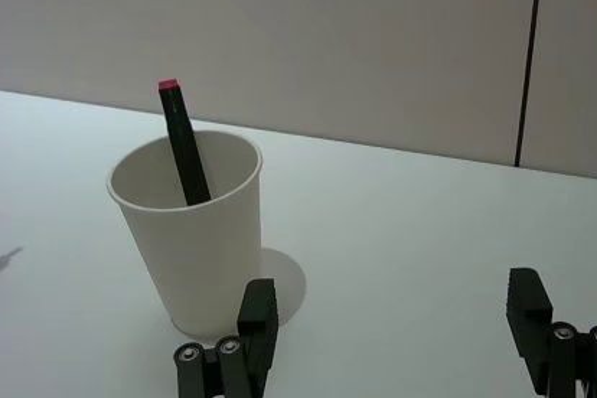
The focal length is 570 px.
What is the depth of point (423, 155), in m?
0.553
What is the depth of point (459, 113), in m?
0.521
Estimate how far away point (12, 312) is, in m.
0.390
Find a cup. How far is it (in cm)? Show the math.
Position in the image: (192, 240)
Edge pixels: (143, 260), (260, 203)
Apparent size = sqrt((260 - 143)^2 + (260 - 203)^2) = 130 px
Physical size: about 7.5 cm
Depth = focal length * physical size / apparent size = 570 * 7.5 / 130 = 32.9 cm
